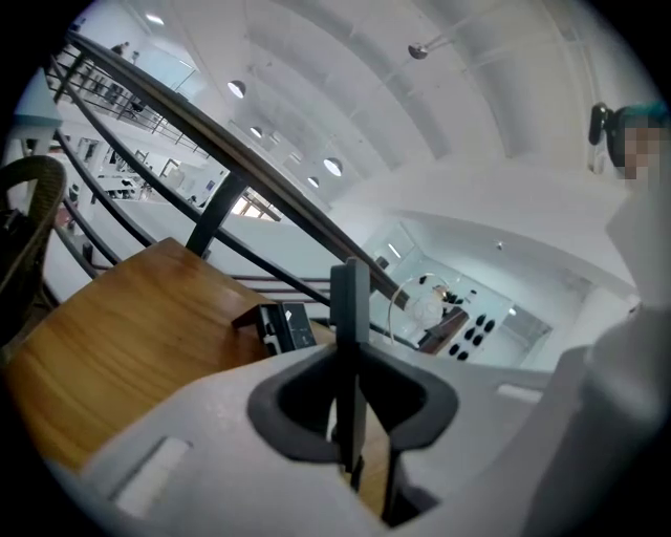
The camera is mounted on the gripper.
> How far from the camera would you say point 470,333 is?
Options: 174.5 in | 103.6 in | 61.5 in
103.6 in
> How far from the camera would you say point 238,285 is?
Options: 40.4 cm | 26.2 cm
40.4 cm
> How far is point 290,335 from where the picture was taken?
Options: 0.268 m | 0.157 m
0.268 m
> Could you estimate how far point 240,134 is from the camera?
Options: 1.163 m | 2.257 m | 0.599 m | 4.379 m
4.379 m
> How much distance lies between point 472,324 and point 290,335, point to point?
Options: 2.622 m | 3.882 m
3.882 m
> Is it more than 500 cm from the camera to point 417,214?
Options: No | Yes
No
